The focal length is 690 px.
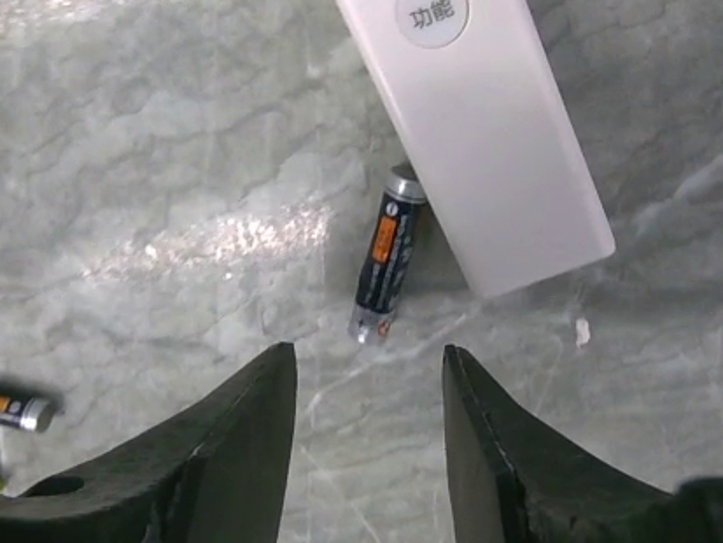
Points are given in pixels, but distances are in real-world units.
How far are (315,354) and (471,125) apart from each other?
0.080 m

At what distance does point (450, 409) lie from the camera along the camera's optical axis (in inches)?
4.95

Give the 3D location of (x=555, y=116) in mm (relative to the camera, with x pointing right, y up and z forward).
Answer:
(34, 27, 118)

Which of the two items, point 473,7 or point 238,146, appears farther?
point 238,146

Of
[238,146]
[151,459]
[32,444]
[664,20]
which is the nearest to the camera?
[151,459]

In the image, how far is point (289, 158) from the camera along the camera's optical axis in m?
0.155

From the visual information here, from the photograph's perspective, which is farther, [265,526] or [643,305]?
[643,305]

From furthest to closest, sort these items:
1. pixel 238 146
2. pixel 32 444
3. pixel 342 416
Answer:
pixel 32 444, pixel 342 416, pixel 238 146

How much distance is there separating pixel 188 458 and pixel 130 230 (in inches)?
3.81

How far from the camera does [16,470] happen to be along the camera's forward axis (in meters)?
0.215

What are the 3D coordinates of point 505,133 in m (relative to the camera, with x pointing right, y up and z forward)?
(0.025, 0.024, 0.120)

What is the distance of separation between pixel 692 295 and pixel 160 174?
4.95 inches

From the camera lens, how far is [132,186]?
16.4 cm

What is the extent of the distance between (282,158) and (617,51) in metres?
0.074

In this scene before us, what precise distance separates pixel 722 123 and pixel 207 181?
11.2 cm

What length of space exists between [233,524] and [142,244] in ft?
0.311

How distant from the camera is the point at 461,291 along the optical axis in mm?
163

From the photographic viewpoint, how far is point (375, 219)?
15.8cm

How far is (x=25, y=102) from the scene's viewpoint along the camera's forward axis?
0.522ft

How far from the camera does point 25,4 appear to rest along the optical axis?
0.489 ft

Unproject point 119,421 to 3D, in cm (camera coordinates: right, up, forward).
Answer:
(-6.9, -4.3, 19.8)

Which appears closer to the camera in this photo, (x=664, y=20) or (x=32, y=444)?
(x=664, y=20)

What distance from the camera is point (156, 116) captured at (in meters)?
0.156
